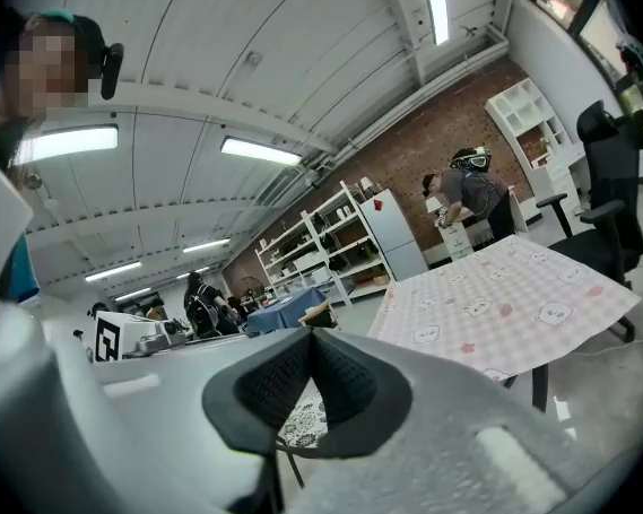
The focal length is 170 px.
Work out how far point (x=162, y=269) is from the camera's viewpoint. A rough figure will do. Approximately 396 cm.
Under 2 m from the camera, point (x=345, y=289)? No.
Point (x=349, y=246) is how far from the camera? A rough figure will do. Approximately 283 cm.
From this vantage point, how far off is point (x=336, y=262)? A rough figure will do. Approximately 302 cm.
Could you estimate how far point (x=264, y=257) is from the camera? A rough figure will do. Approximately 465 cm.
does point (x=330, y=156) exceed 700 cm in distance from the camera No.
